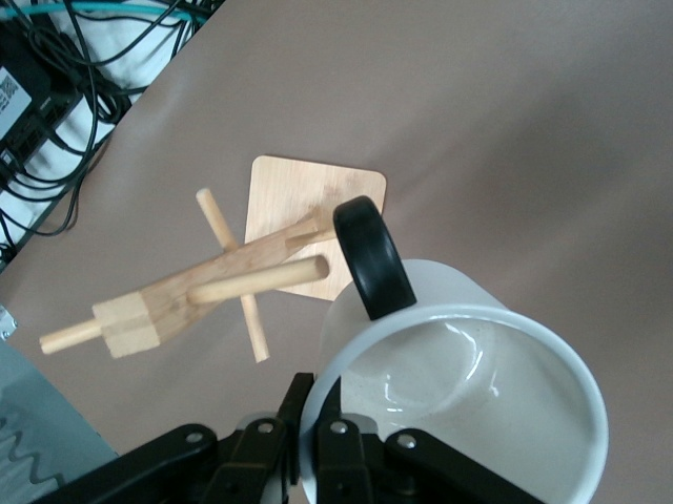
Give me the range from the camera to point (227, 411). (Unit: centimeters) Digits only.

57.0

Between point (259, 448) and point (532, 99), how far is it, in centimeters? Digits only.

45.8

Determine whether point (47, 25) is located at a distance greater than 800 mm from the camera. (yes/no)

No

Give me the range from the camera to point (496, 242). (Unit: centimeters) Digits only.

46.9

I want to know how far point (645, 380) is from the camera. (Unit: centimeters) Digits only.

47.0

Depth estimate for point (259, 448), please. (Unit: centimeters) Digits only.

10.5

